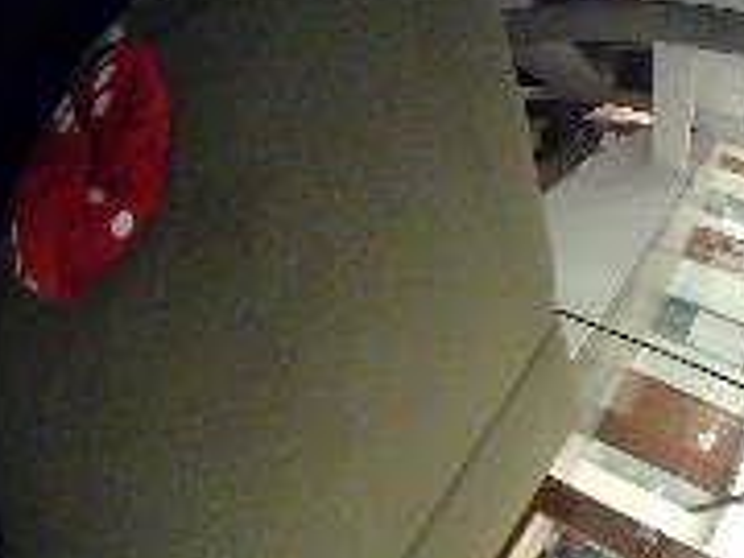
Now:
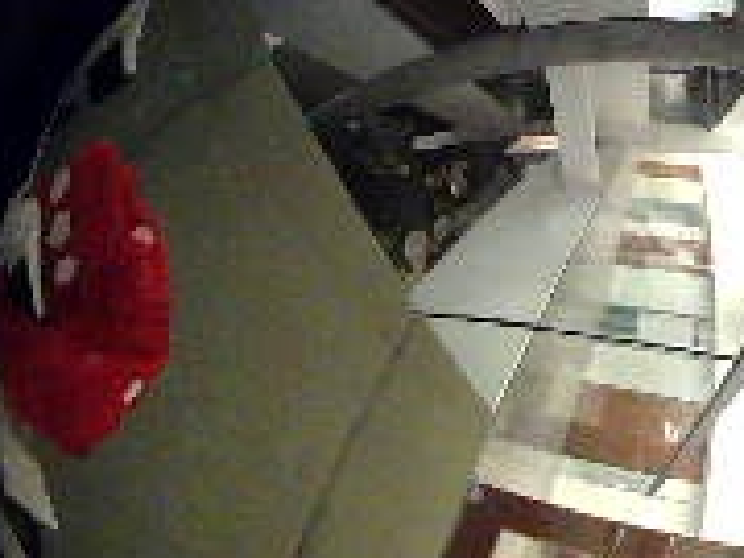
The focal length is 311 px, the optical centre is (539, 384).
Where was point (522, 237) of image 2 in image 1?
[595, 205]
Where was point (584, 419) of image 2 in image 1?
[620, 407]
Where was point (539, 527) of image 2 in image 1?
[555, 506]
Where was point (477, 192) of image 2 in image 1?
[554, 153]
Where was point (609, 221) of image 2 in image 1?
[687, 211]
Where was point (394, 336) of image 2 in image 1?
[526, 333]
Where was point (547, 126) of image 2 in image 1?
[642, 101]
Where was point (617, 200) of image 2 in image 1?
[699, 191]
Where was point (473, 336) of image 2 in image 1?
hidden
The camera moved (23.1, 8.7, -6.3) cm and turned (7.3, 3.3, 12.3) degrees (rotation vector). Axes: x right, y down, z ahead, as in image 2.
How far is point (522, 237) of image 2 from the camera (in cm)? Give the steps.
Same point in image 1: (595, 205)
Lens distortion: too large to triangulate
Depth ≈ 344.7 cm
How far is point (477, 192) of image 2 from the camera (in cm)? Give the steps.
Same point in image 1: (554, 153)
Lens distortion: too large to triangulate
Depth ≈ 485.8 cm
